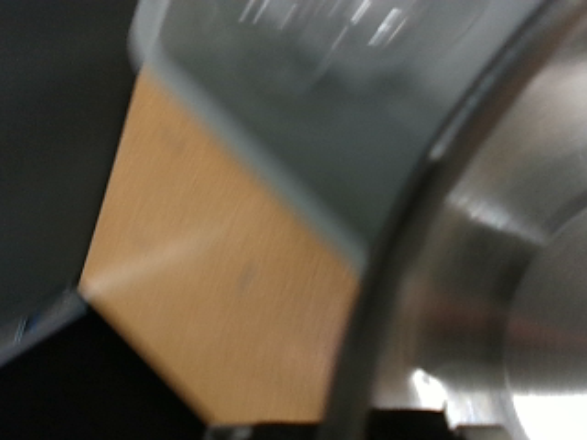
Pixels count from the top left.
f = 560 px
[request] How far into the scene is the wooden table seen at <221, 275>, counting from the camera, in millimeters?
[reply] 605 mm
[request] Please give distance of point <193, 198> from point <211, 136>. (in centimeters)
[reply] 8.1 cm
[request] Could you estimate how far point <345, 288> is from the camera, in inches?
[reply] 20.2 in
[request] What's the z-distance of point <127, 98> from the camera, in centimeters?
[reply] 55.5 cm
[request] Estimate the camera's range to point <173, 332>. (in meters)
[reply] 0.710 m
